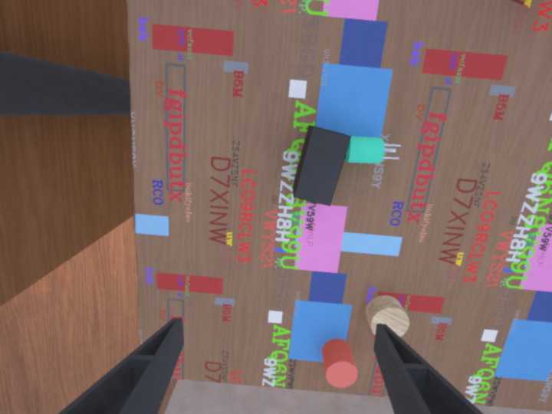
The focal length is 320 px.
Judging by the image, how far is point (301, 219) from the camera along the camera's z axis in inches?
14.67

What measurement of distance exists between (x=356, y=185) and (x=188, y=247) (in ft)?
0.68

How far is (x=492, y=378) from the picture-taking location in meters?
0.43

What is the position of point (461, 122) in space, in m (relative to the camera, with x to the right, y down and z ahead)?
(0.195, -0.089, 0.339)

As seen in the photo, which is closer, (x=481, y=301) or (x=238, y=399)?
(x=481, y=301)

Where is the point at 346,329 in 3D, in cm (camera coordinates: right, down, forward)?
(9.0, 15.6, 41.2)

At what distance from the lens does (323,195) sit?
1.034ft

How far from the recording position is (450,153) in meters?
0.35

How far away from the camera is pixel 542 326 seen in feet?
1.33

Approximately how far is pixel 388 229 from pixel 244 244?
0.17m

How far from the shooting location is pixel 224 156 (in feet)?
1.16

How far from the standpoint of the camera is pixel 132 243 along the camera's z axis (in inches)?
45.18

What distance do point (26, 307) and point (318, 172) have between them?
141.5 cm

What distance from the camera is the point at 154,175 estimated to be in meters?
0.36

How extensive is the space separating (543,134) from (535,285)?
18.0 cm

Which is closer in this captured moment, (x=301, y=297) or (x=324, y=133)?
(x=324, y=133)

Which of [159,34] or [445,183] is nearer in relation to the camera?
[159,34]

